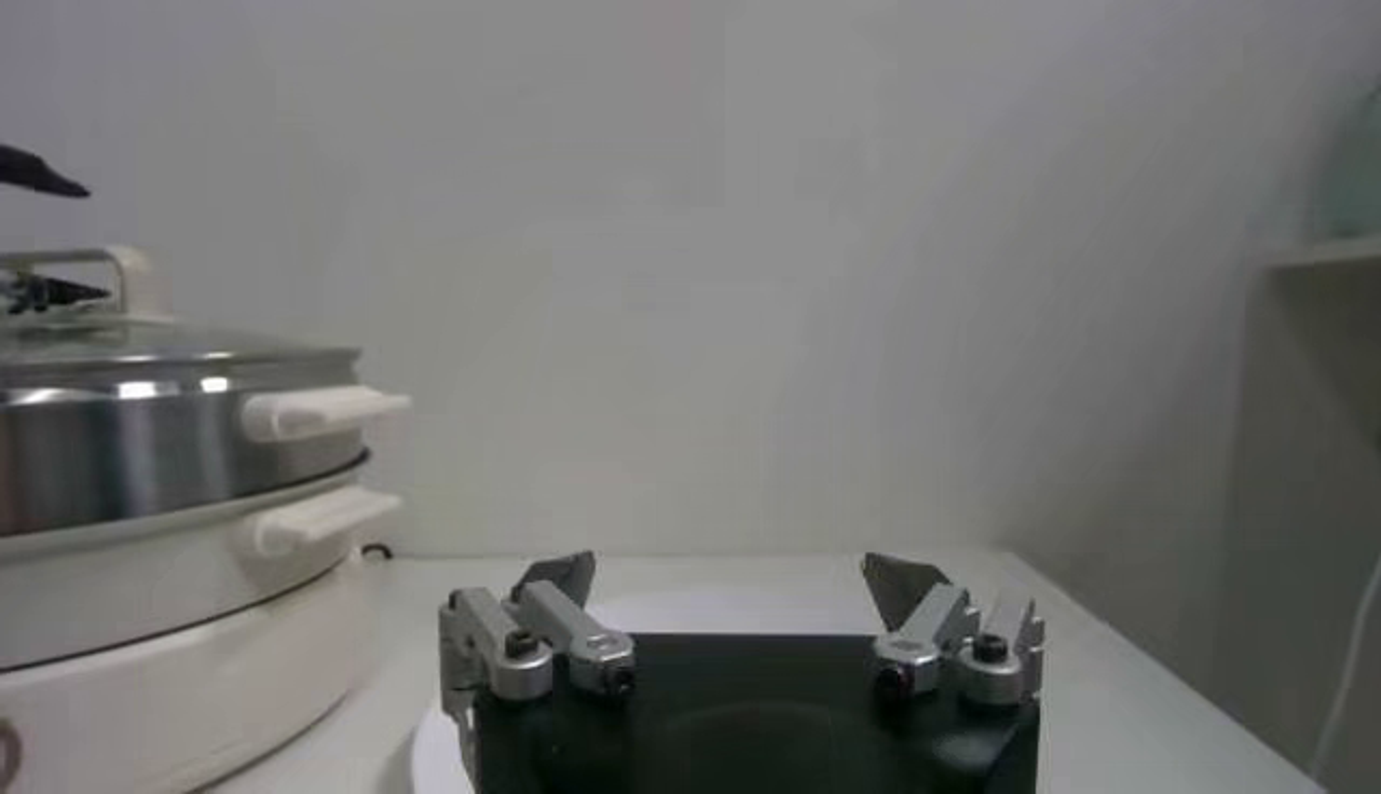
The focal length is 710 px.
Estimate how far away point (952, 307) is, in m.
0.700
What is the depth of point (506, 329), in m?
0.709
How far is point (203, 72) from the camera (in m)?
0.690
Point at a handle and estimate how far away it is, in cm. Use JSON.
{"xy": [313, 413], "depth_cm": 35.7}
